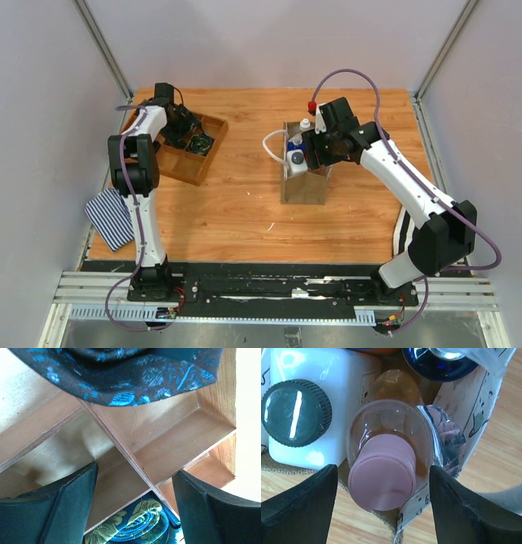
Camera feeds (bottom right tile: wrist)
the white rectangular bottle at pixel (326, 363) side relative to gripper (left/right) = Left
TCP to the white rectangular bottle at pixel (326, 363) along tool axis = 3.9 cm
